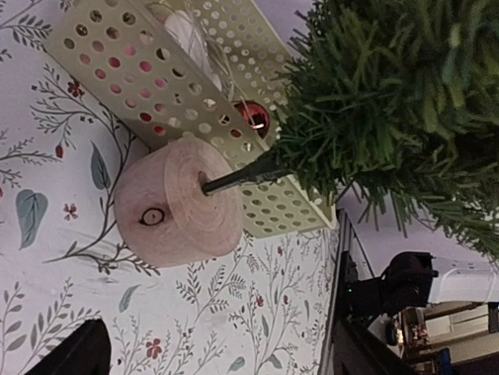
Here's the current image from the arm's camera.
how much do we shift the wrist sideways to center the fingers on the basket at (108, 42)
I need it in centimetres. 6.9 centimetres to the left
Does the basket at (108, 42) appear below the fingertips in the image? no
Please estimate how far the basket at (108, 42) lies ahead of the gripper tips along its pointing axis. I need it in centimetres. 14.0 centimetres
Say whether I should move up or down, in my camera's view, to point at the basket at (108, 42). up
